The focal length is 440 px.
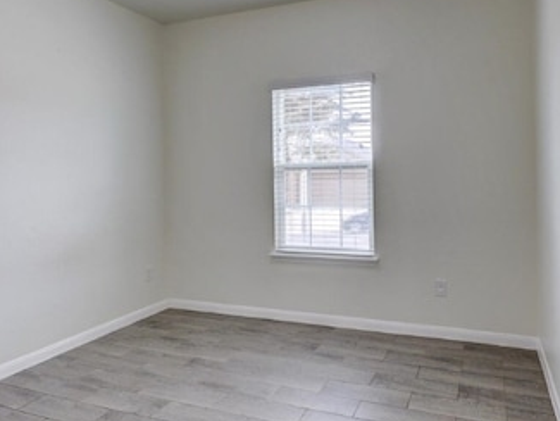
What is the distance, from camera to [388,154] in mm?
3404

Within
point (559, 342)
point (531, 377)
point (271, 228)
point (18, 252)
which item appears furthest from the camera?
point (271, 228)

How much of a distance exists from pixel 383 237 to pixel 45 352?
258cm

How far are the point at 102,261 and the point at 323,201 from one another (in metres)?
1.87

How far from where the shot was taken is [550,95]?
222 cm

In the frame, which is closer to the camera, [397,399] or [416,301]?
[397,399]

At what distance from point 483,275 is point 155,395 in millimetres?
2320

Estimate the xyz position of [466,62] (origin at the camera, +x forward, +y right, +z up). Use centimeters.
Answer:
(309, 138, 109)

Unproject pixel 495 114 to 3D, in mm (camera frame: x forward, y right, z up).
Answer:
(3028, 1562, 695)

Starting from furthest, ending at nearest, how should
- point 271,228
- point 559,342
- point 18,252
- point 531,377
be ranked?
point 271,228, point 18,252, point 531,377, point 559,342

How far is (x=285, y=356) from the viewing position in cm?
317

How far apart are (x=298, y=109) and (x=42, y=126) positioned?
1.92 meters

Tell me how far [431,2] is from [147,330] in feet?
11.3

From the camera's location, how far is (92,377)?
9.92ft

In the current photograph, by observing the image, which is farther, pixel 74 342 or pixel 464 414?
pixel 74 342

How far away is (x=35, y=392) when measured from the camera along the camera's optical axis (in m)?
2.85

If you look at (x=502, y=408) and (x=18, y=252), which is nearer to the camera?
(x=502, y=408)

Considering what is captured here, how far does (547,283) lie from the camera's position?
259 centimetres

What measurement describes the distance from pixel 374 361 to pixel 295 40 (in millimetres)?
2570

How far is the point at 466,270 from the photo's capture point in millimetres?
3227

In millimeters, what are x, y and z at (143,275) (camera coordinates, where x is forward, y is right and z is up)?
(4203, -1207, -564)

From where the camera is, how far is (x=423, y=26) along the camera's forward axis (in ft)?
10.5

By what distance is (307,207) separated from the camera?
3.77 meters
